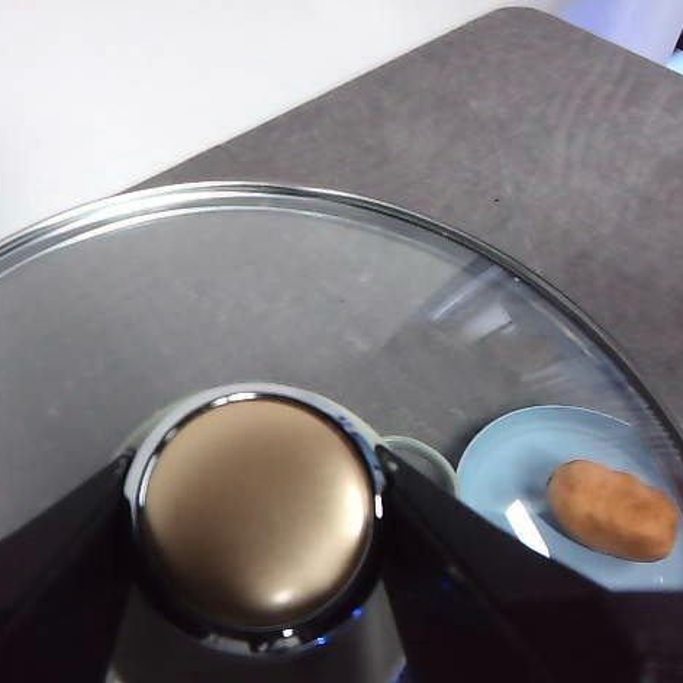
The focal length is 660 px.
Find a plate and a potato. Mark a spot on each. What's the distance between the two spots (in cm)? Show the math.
Plate: at (508, 464), depth ≈ 53.9 cm
Potato: at (608, 509), depth ≈ 46.3 cm
Gap in the image plane ≈ 4.3 cm
Depth gap = 53.9 - 46.3 = 7.6 cm
Straight-line distance = √(gap in the image plane² + depth gap²) = √(4.3² + 7.6²) = 8.7 cm
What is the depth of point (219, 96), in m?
0.798
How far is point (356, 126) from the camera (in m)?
0.855
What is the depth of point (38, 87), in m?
0.653
